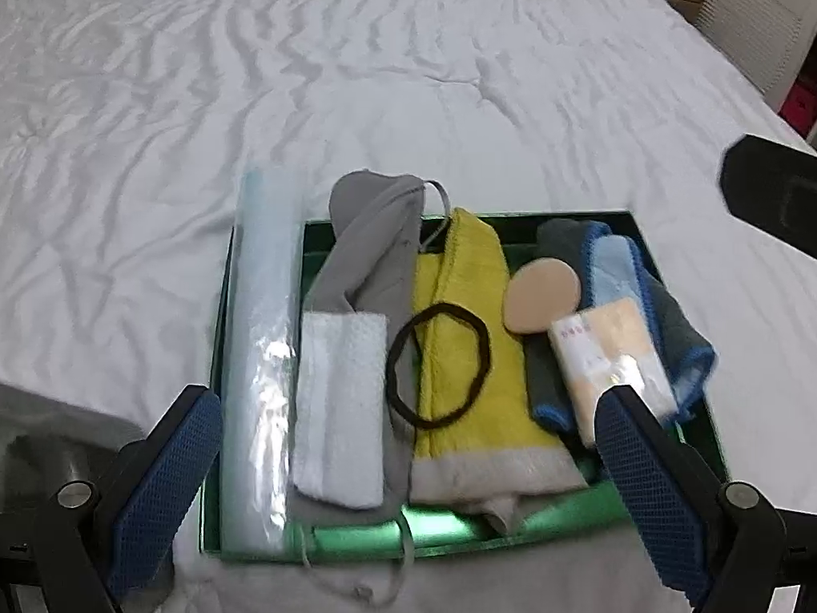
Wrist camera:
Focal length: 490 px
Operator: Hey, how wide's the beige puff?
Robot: roughly 4.2 centimetres
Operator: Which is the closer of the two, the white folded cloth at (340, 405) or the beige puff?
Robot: the white folded cloth
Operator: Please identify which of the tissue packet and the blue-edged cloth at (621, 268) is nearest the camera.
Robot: the tissue packet
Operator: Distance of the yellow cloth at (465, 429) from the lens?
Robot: roughly 21.8 centimetres
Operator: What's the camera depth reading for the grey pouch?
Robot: roughly 26.1 centimetres
